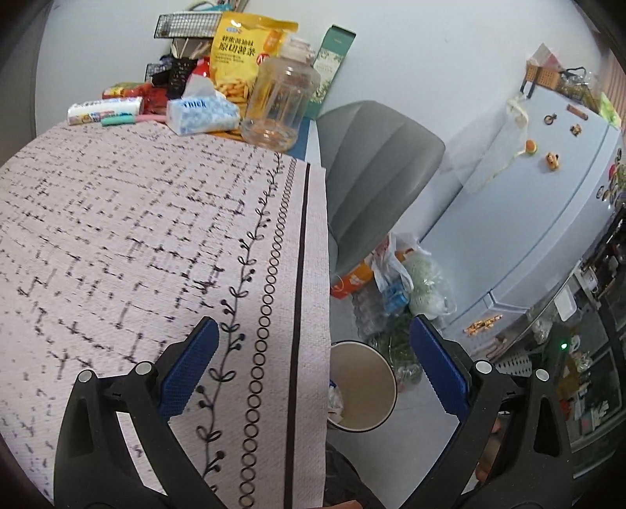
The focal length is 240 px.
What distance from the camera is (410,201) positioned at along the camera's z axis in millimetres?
540

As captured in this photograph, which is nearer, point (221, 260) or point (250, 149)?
point (221, 260)

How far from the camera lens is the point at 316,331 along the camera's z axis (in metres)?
0.211

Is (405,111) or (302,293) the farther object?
(405,111)

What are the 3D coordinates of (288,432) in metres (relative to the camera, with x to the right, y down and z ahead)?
(-0.018, 0.132, 0.138)

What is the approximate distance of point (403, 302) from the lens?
2.963 ft

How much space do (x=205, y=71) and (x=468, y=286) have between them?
115.2 cm

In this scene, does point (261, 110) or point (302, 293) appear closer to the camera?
point (302, 293)

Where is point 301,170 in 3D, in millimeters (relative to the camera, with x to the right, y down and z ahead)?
(-20, -144, 417)

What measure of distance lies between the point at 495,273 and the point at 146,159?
1.048 metres

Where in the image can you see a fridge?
(548,196)

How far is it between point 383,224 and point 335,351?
348 millimetres

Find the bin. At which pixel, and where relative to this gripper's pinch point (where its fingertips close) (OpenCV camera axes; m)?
(372, 376), offset (0.167, 0.317, 0.466)

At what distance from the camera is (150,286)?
17.2cm

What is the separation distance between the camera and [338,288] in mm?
1154

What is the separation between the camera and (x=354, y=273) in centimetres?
107.5

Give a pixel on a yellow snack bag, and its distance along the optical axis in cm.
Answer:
[243, 59], 42.8 cm

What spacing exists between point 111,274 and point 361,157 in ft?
2.411

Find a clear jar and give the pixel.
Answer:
(280, 98)

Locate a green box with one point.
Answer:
[333,59]

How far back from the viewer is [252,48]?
0.417 meters

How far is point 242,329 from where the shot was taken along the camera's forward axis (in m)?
0.185

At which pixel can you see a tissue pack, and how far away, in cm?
(202, 114), 35.9 cm
